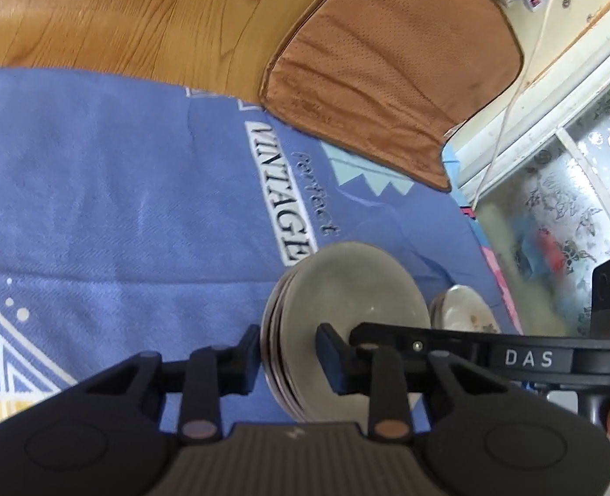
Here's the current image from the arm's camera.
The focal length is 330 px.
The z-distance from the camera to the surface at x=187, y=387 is 7.5 cm.
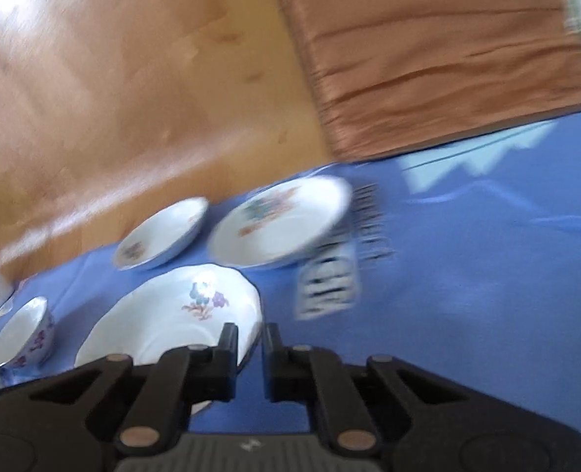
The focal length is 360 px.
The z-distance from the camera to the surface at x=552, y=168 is 21.9 cm.
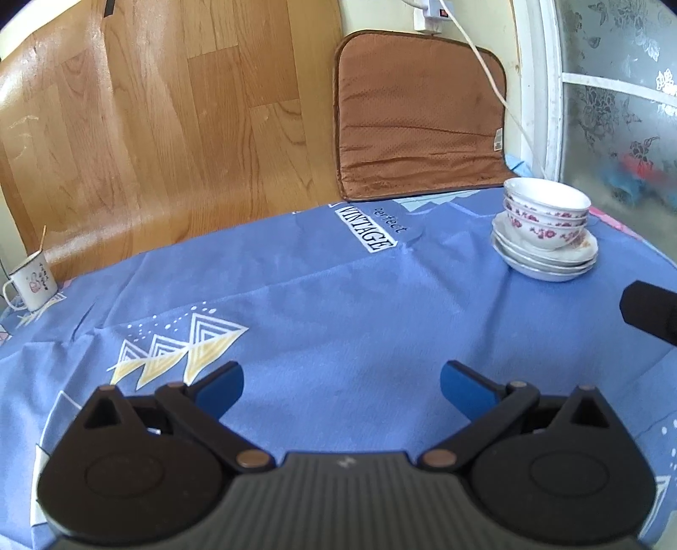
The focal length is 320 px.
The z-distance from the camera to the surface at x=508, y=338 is 21.0 cm.
